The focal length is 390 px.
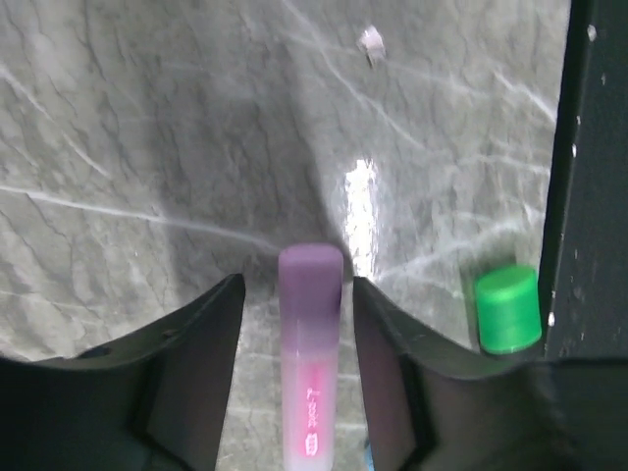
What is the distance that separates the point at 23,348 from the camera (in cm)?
15.0

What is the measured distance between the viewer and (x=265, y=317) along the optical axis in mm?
160

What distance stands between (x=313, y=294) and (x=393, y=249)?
0.136 ft

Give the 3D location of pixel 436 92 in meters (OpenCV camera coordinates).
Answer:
(0.045, -0.053, 0.139)

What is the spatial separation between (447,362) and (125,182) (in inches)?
4.69

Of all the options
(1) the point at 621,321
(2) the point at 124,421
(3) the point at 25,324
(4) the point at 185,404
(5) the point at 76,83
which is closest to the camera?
(2) the point at 124,421

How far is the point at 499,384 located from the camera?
0.127 ft

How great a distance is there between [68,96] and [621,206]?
0.717 ft

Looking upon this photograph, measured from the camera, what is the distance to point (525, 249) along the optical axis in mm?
166

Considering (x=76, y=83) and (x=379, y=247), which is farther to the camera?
(x=379, y=247)

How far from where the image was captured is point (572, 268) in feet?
0.564

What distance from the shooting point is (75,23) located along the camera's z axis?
117 millimetres

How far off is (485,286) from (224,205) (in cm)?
11.0

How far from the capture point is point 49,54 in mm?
118

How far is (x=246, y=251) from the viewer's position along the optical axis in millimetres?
149

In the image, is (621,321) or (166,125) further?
(621,321)

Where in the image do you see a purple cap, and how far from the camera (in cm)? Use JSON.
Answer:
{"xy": [311, 298], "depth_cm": 13.8}

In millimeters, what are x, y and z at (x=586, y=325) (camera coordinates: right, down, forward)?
(133, 42, 184)
